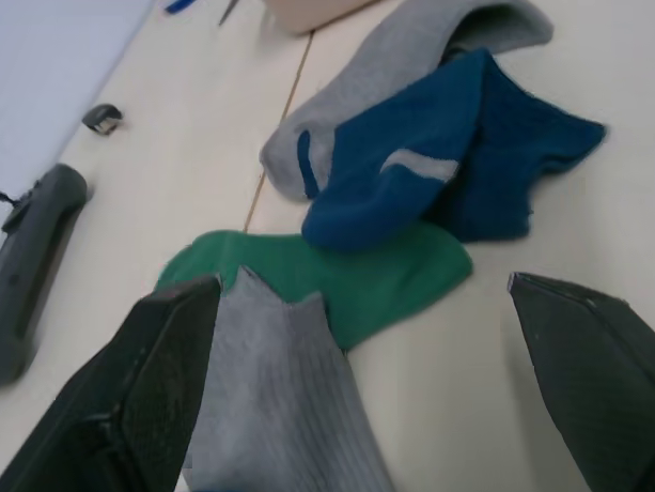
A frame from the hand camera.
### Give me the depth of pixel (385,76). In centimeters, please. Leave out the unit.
22.8

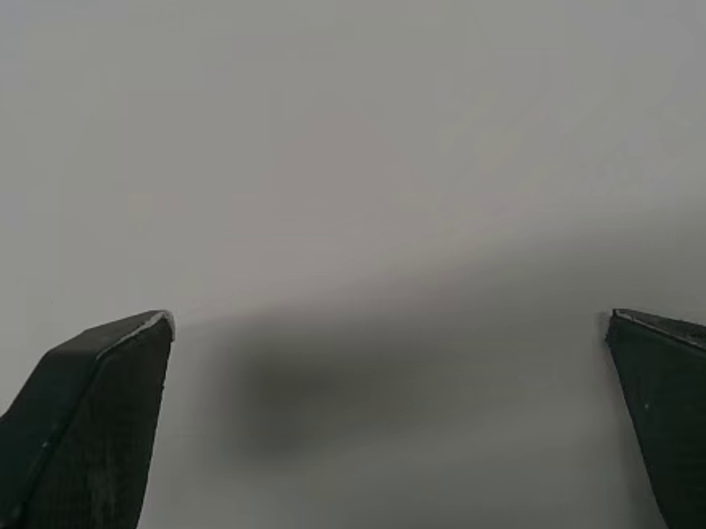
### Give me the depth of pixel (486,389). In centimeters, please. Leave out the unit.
9.9

